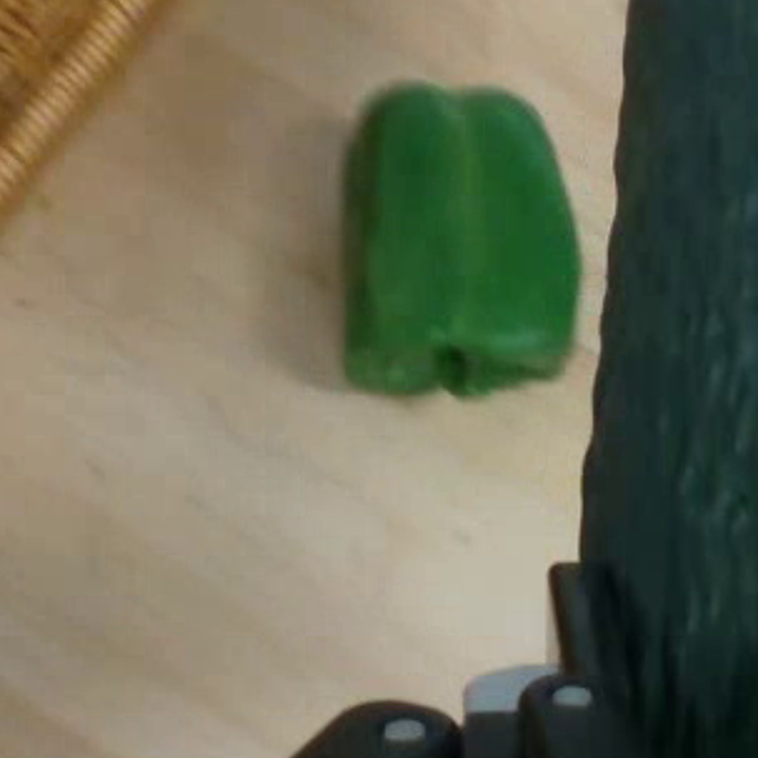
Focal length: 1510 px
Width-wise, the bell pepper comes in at 6 cm.
